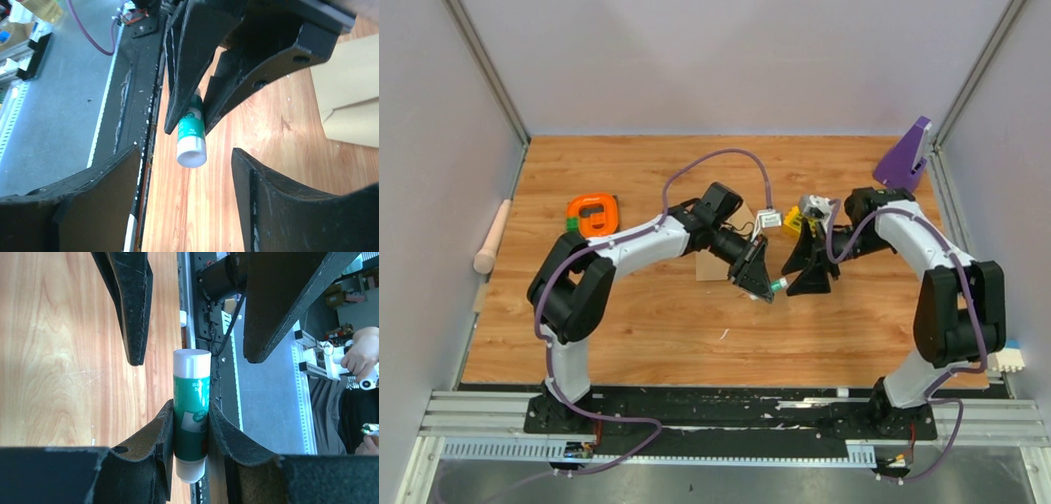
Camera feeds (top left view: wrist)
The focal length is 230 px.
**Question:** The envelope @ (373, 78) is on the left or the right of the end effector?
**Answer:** right

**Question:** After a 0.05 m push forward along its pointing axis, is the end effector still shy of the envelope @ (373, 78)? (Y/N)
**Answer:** Y

